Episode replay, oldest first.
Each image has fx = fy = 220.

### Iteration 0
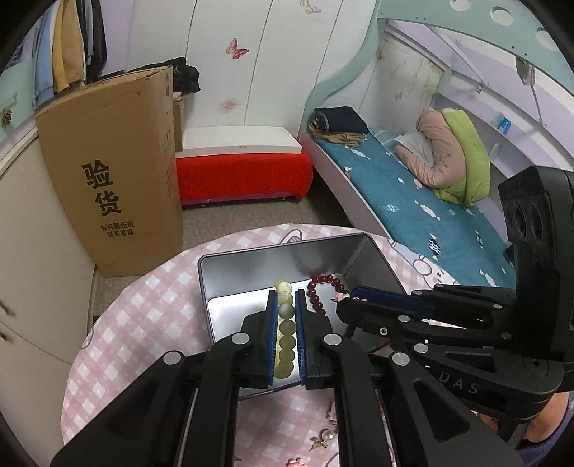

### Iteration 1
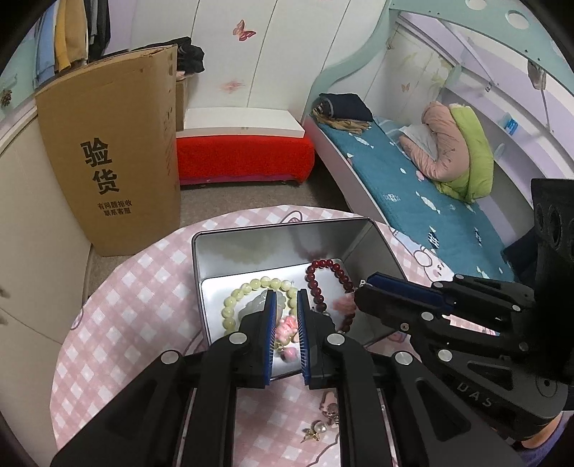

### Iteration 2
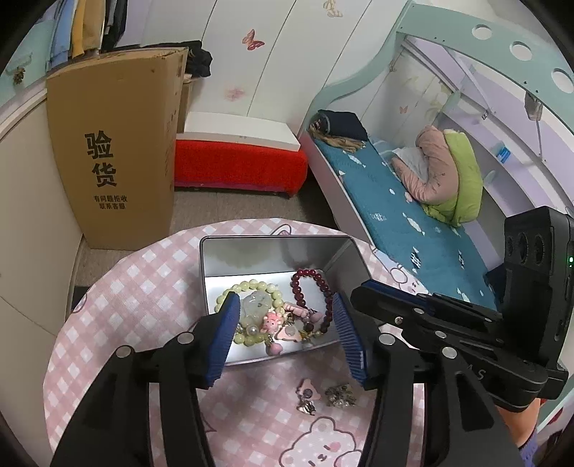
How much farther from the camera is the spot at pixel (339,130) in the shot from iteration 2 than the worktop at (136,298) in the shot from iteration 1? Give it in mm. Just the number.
1032
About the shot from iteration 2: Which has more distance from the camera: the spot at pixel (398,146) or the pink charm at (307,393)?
spot at pixel (398,146)
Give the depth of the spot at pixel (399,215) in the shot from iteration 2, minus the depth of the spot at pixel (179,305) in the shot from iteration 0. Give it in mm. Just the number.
859
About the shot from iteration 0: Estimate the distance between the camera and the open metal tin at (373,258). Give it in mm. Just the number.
187
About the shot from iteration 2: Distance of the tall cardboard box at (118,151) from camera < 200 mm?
No.
